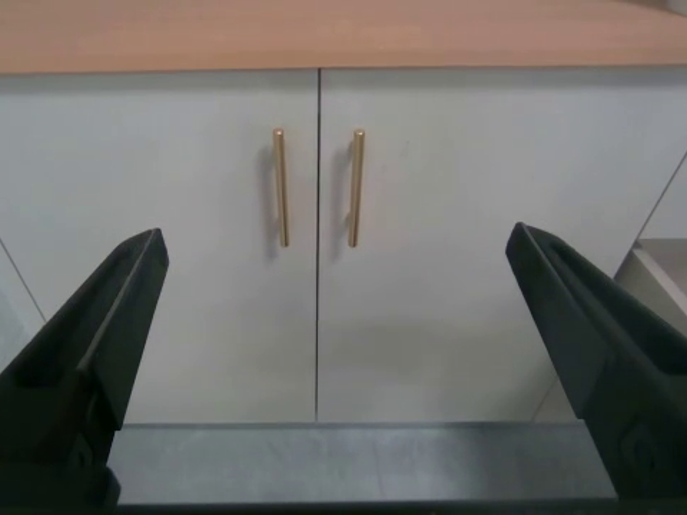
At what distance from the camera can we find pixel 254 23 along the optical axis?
457 mm

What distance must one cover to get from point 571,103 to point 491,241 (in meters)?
0.170

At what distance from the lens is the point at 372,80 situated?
1.410ft

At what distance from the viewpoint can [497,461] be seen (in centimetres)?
91.5

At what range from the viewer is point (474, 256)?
0.583 m

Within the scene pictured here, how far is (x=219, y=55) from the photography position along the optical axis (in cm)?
39.9

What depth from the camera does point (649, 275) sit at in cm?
61.9

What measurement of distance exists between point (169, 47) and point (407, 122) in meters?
0.227

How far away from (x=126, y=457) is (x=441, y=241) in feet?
2.386

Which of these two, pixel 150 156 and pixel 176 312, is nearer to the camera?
pixel 150 156

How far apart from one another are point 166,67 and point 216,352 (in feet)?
1.341

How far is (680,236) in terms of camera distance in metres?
0.589

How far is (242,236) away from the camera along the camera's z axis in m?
0.538

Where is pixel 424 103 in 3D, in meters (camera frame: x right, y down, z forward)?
(0.074, -0.144, 0.447)

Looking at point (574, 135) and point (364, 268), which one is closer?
point (574, 135)

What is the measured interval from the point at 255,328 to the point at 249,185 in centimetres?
23.1

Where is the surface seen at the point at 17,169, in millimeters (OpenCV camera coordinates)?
(-341, -93, 464)

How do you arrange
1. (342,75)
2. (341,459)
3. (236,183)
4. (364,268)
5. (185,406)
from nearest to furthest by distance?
(342,75) < (236,183) < (364,268) < (185,406) < (341,459)

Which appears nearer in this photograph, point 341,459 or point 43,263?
point 43,263

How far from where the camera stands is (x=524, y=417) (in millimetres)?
844

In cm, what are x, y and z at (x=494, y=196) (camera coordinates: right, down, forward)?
(16.2, -6.6, 52.5)

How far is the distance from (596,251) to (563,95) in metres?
0.223

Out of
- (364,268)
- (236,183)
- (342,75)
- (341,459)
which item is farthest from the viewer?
(341,459)
